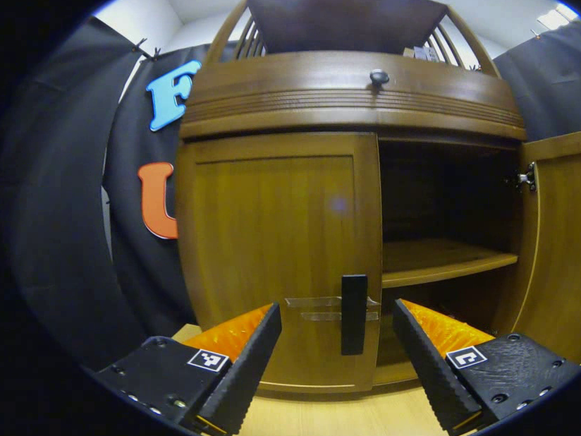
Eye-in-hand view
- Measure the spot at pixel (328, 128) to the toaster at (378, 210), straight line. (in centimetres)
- I don't see any toaster in this image.
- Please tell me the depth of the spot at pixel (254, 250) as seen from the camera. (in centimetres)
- 27.2cm
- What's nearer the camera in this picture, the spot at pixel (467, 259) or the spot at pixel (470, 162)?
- the spot at pixel (467, 259)
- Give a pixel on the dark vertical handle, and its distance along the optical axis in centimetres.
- (353, 314), 23.5cm
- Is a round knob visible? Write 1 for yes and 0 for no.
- 1
